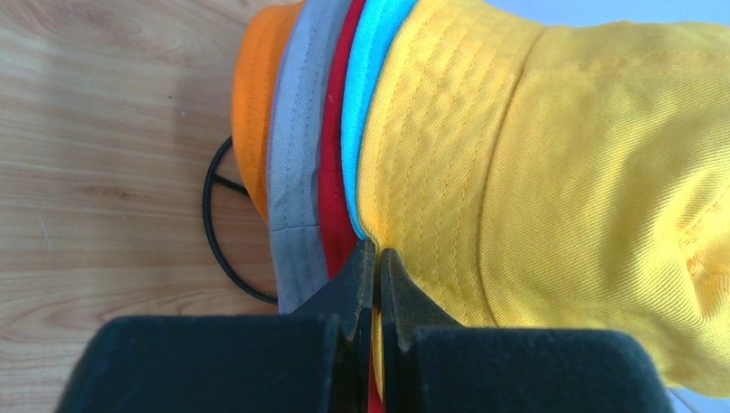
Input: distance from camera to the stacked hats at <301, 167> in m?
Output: Maybe 0.144 metres.
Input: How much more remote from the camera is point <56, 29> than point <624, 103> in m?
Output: About 0.093 metres.
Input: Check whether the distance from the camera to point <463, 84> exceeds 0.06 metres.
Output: yes
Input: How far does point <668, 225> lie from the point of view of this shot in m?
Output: Around 0.105 metres.
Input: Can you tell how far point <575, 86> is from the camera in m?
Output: About 0.124 metres.
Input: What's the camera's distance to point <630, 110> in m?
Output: 0.115 metres.
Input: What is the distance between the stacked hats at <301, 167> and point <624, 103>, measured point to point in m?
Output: My estimate is 0.108 metres.
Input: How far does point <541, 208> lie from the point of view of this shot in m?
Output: It's 0.120 metres away.
